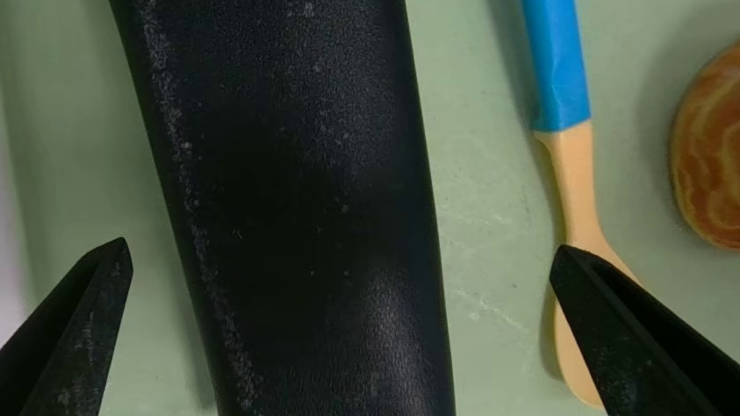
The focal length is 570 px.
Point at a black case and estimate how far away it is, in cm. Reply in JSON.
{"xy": [267, 39], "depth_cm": 13.1}
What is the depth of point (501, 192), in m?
0.188
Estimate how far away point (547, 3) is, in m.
0.157
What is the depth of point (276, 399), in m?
0.160
